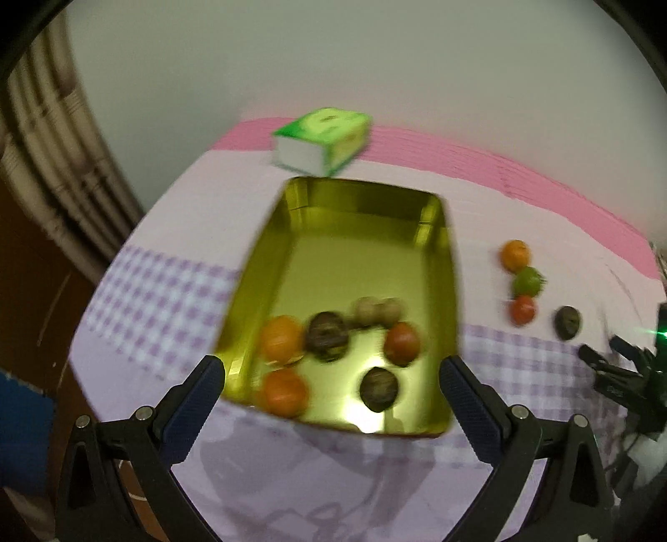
Input: Compare the tin seen at 452,292 with the spot at pixel 196,96: which one is closer to the camera?
Output: tin seen at 452,292
Input: Please tell me the depth of the spot at pixel 127,208 as seen from the camera. [centimeters] Round it. Leave out the unit.
Output: 80
Input: What distance is the spot at pixel 249,423 from the camera at in centimeters? Round it. Leave out the unit.
Output: 18
Input: What distance is there between the tin seen at 452,292 and the spot at pixel 207,294 in centimeters? Round it. Leave out the unit.
Output: 24
